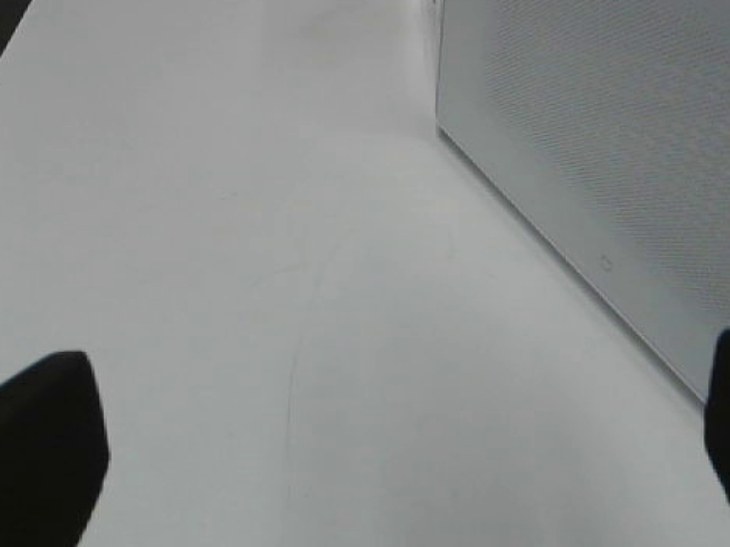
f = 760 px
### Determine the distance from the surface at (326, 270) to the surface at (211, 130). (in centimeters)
roughly 15.7 cm

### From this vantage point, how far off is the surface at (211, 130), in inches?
roughly 21.7 in

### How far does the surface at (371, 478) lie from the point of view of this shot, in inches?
roughly 14.9 in

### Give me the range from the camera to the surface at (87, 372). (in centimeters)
roughly 11.9 cm

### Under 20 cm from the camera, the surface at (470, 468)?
no

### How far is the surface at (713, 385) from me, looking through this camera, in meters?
roughly 0.119 m

